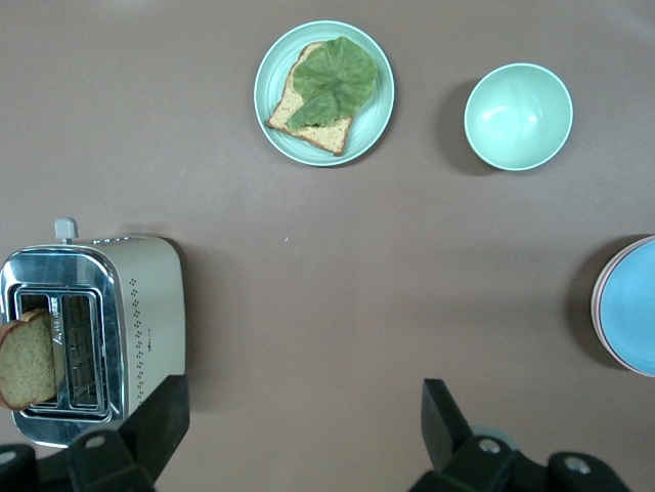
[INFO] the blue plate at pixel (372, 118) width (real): 20.2 centimeters.
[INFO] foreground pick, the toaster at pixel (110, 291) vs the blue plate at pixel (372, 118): The toaster.
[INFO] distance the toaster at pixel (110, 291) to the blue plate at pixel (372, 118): 41.0 centimeters.
